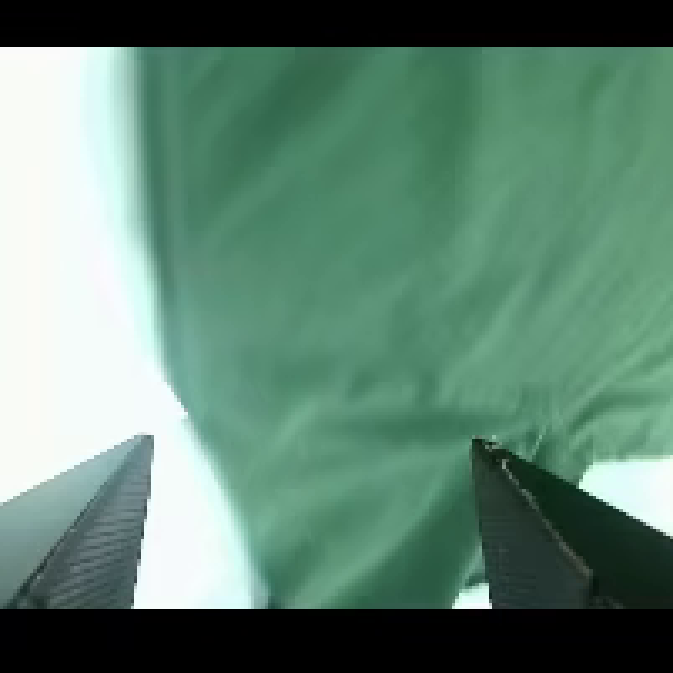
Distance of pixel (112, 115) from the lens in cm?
around 18.3 centimeters
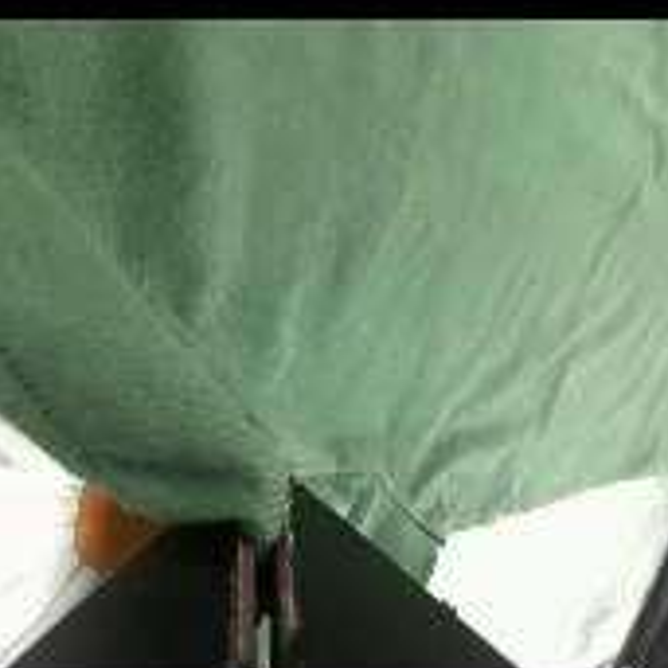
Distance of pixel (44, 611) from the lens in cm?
around 20.6 centimeters
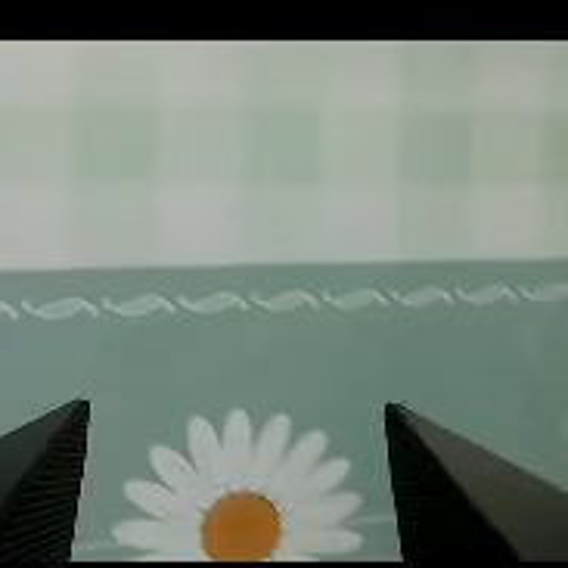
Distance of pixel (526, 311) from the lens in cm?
around 38.8 centimeters
